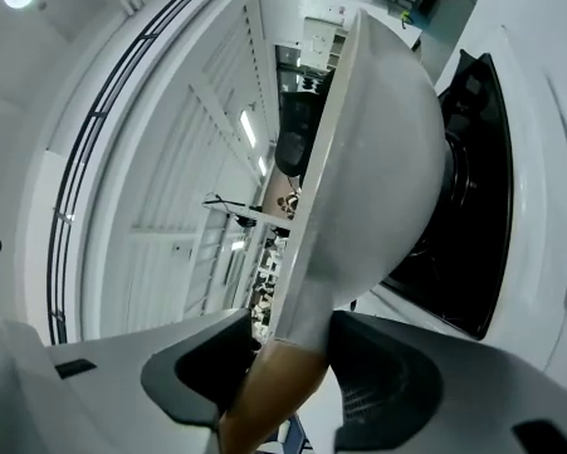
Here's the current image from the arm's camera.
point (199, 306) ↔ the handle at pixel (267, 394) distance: 2.05m
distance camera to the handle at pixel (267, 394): 0.08m
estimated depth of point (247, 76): 3.26m
